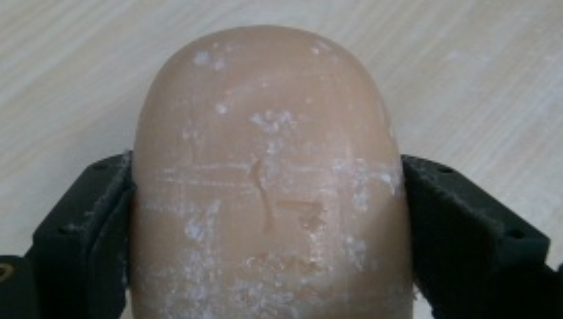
From the camera, how far is the spot at pixel (455, 235)?
Answer:
82 mm
From the camera, how far is the spot at pixel (471, 247)?
Answer:
78 mm
From the camera, how far is the spot at pixel (192, 56)?
Answer:
89 mm
